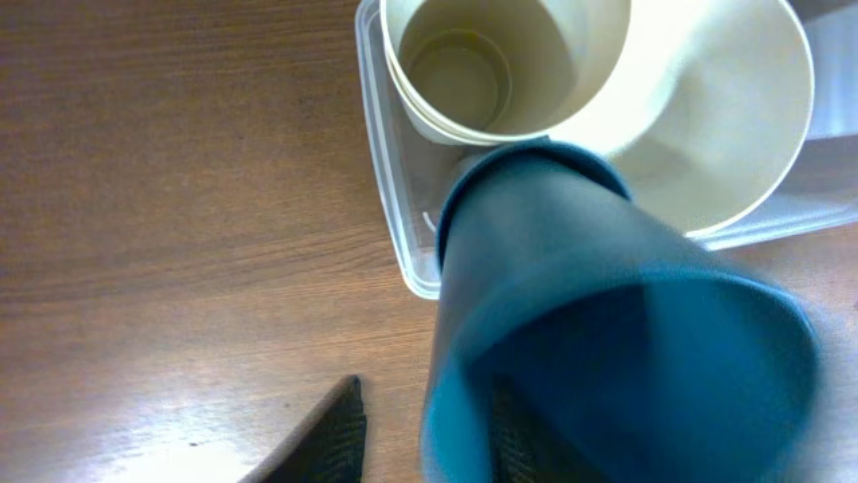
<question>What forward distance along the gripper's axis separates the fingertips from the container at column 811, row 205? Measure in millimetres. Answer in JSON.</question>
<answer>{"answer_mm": 201}</answer>
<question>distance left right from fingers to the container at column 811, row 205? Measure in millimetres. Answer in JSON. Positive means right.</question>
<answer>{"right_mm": 257}</answer>
